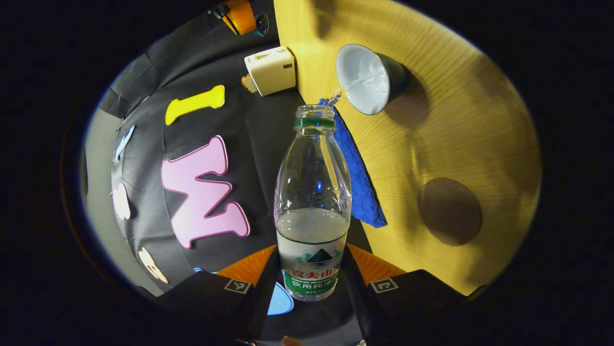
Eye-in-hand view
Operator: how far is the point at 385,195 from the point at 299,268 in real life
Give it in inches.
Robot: 8.7 inches
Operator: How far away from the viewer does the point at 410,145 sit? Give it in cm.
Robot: 15.7 centimeters
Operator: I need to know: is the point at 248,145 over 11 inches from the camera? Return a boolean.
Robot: true
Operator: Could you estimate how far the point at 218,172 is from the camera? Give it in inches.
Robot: 16.7 inches
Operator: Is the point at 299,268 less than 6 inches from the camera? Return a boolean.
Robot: true
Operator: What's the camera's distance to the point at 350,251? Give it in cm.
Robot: 11.8 centimeters
